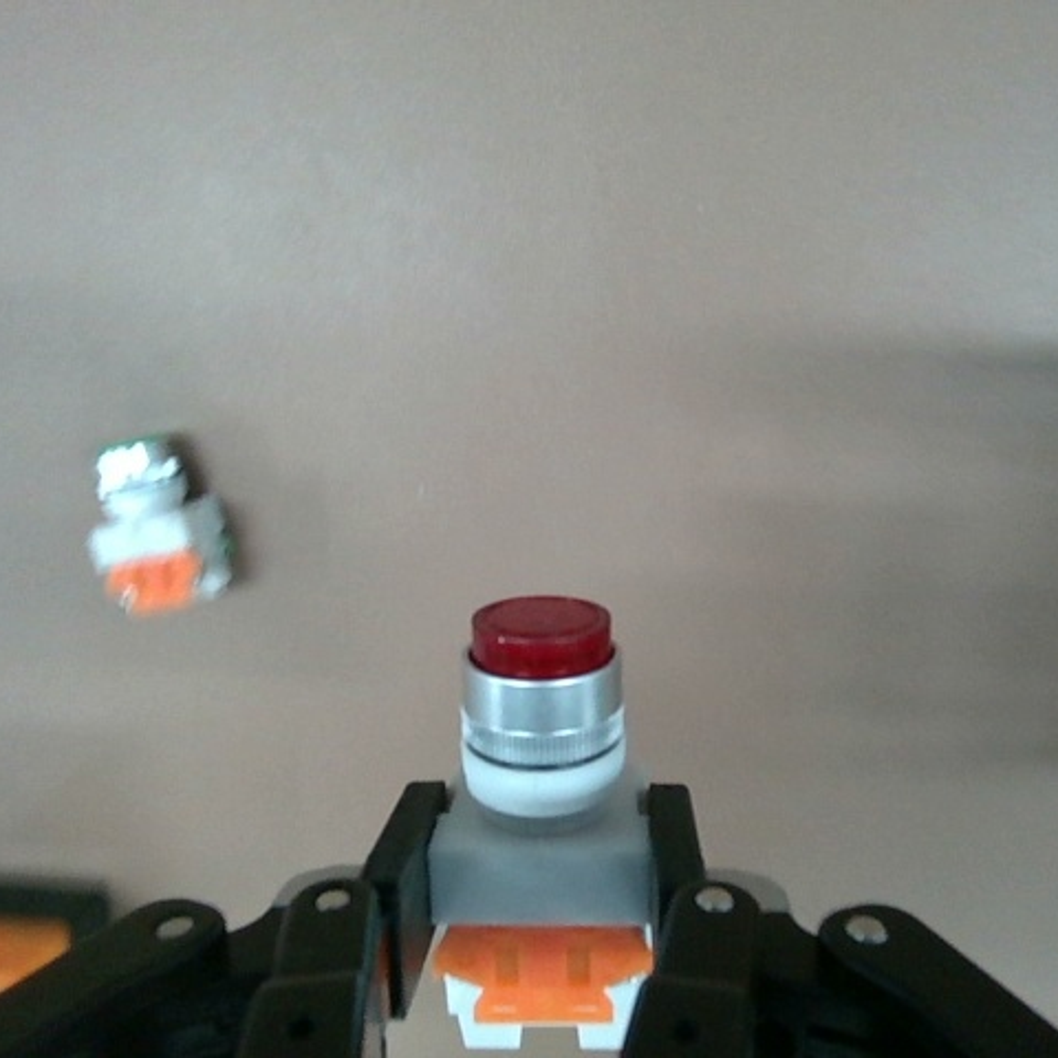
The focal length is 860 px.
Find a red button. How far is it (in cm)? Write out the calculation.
Pixel: (534, 638)
Endpoints: (474, 637), (609, 637)
Apparent span = 609 - 474 = 135 px
True span ≈ 2.2 cm
Distance from the camera = focal length × true span / apparent span = 860 × 2.2 / 135 = 14.0 cm
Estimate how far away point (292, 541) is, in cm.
34.1
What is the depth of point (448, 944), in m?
0.141
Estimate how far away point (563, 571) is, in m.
0.341
